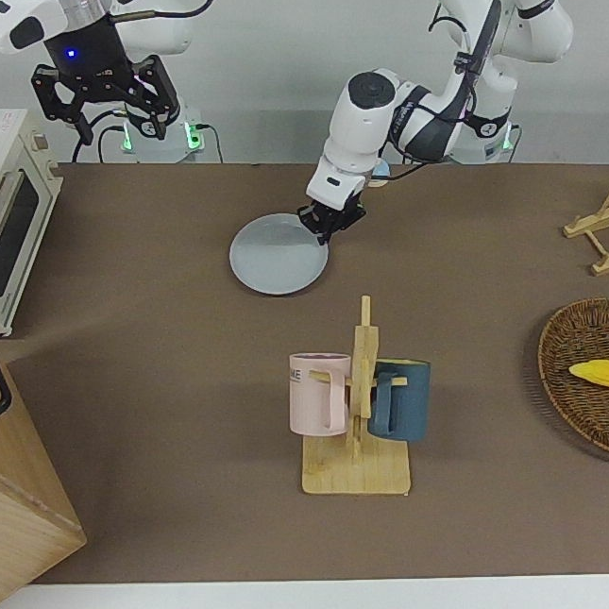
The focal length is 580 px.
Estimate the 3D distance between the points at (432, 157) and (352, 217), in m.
0.210
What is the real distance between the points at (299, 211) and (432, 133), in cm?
27.5
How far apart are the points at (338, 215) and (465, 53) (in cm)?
34.1
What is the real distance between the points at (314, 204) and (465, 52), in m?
0.347
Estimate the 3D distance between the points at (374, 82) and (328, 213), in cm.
25.9
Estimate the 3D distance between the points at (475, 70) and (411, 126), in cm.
12.4
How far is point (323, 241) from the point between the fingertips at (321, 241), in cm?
1.9
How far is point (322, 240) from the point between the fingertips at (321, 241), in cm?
2.3
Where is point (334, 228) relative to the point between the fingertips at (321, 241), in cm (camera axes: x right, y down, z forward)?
2.5, -2.2, -4.4
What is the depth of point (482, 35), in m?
0.848
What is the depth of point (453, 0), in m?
0.843
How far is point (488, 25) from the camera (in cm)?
84.3
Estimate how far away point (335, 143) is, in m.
0.882
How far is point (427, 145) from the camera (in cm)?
88.8
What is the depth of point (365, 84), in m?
0.831
